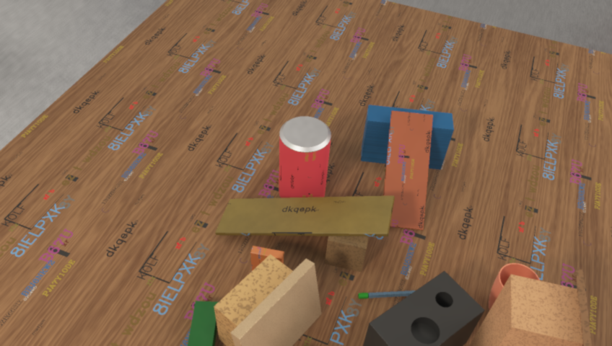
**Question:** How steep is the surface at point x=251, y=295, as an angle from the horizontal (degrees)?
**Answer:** 0°

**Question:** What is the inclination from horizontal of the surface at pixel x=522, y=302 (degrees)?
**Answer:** 0°

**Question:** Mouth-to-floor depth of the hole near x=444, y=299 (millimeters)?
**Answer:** 26 mm

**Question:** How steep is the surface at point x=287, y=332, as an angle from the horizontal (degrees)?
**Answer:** 79°

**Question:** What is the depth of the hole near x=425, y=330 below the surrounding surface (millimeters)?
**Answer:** 14 mm

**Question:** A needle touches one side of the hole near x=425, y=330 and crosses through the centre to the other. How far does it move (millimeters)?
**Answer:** 30 mm

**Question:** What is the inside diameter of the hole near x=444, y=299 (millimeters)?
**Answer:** 19 mm

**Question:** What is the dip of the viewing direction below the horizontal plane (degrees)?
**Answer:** 47°

